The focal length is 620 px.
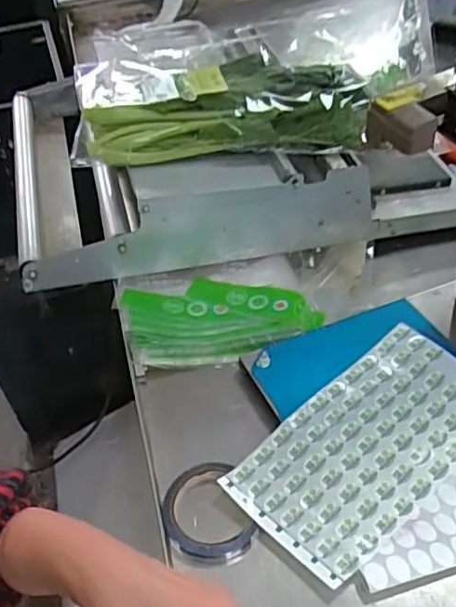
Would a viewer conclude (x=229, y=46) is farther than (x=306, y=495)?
Yes

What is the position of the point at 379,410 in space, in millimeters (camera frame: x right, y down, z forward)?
(147, 105, 597)

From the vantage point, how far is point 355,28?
1283mm

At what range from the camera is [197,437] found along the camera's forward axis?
59.9cm

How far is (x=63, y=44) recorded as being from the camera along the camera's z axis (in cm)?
112.4

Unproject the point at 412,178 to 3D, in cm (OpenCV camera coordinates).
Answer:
(23.1, -15.2, 81.1)

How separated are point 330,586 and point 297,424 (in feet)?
0.50

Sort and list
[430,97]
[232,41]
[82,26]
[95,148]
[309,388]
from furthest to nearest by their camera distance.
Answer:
[82,26] → [232,41] → [95,148] → [309,388] → [430,97]

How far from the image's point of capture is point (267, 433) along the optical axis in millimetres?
590

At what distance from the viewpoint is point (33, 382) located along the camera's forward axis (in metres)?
1.27

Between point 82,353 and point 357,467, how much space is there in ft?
2.58

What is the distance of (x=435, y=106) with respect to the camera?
51.1 centimetres

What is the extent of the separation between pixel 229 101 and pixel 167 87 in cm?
6.8

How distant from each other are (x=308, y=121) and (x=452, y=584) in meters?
0.50

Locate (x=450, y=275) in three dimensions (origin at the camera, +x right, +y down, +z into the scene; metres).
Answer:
(0.263, -0.030, 0.751)

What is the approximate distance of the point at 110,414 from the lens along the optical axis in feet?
4.18

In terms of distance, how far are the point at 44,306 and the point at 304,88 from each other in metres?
0.64

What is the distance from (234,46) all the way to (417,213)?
11.63 inches

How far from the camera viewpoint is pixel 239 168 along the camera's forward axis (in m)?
0.71

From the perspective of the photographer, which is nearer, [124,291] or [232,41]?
[124,291]

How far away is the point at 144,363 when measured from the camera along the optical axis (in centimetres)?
65.2

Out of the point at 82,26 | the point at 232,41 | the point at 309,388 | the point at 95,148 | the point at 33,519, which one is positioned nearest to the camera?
the point at 33,519

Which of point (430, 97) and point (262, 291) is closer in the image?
point (430, 97)
